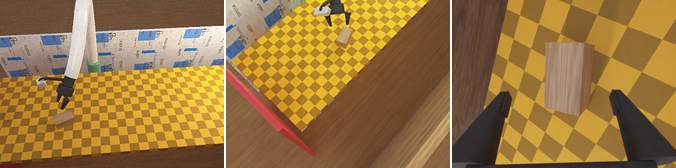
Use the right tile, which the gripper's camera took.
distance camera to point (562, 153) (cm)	27
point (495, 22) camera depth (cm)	63
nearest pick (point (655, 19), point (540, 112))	point (655, 19)
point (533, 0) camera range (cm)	24
